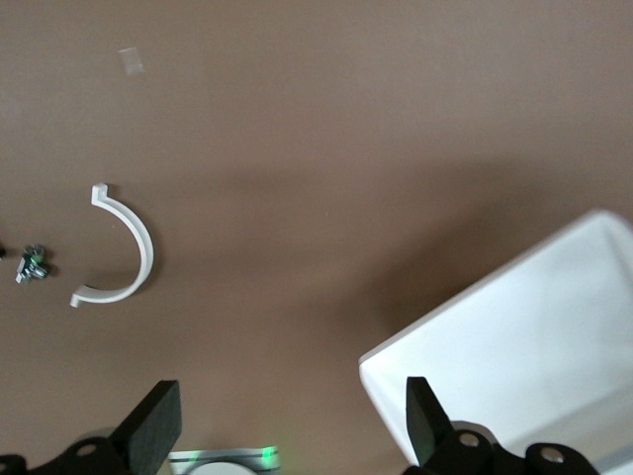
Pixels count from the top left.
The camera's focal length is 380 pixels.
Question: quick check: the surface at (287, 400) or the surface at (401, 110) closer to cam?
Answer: the surface at (401, 110)

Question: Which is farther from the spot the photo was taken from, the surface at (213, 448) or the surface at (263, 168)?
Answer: the surface at (213, 448)

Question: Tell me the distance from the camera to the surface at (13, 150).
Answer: around 0.513 m

